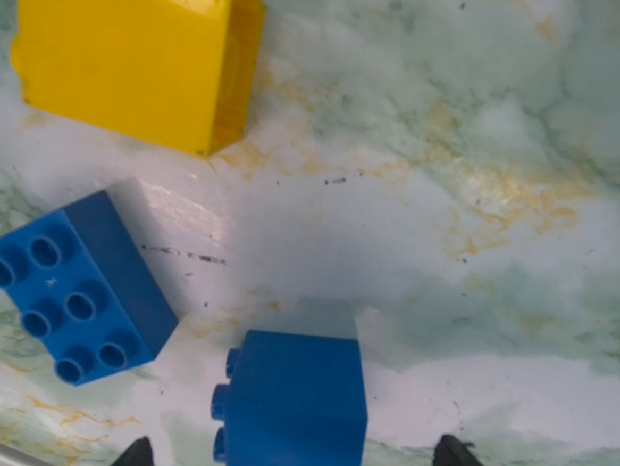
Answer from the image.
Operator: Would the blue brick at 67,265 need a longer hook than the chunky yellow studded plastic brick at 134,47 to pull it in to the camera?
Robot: yes
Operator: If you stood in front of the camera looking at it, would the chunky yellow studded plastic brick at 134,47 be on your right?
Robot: yes
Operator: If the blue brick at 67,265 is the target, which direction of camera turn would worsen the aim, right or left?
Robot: right
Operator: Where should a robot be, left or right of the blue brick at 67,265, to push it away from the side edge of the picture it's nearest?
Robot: left
